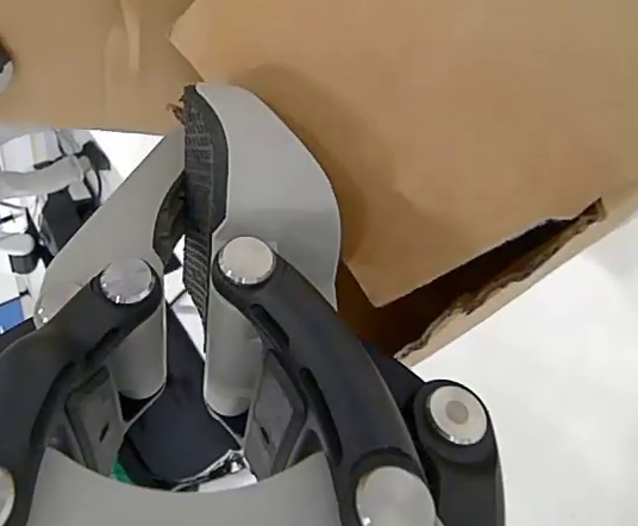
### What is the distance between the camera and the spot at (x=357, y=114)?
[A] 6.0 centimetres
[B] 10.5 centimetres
[B] 10.5 centimetres

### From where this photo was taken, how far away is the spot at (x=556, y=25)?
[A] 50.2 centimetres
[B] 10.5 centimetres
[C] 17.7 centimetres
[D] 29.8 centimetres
[B] 10.5 centimetres

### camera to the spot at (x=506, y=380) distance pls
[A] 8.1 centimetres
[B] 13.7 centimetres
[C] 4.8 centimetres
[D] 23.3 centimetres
[D] 23.3 centimetres

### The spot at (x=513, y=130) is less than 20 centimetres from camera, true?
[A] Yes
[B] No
[A] Yes

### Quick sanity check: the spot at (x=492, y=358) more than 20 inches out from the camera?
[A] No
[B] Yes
[A] No

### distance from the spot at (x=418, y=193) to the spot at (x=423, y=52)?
2.7 centimetres

